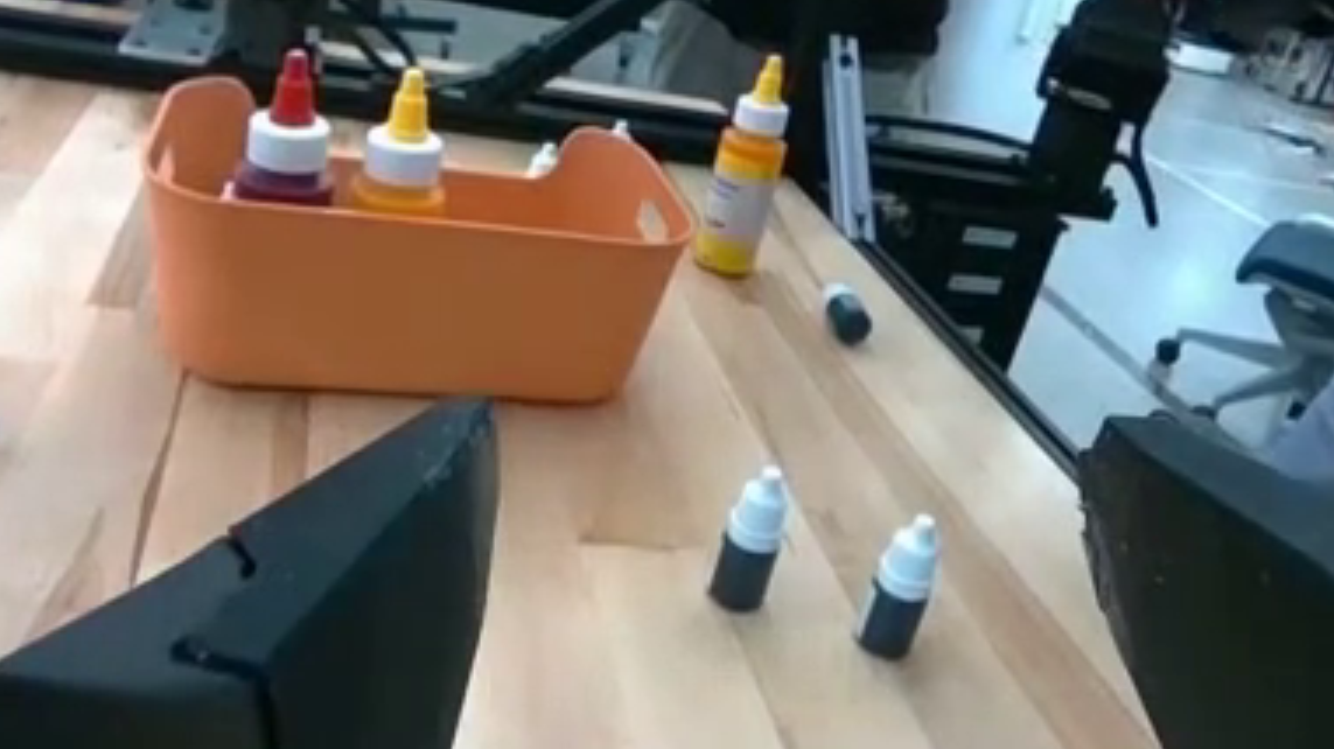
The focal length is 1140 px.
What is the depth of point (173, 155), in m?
0.445
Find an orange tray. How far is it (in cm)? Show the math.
Position in the image: (491, 299)
Edge pixels: (147, 219), (663, 292)
Apparent size = √((663 − 147)² + (292 − 219)²) = 521 px
Actual size ≈ 19.0 cm
Depth = focal length × actual size / apparent size = 1140 × 19.0 / 521 = 41.6 cm
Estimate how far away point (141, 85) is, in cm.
67.6
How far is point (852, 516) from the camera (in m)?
0.454
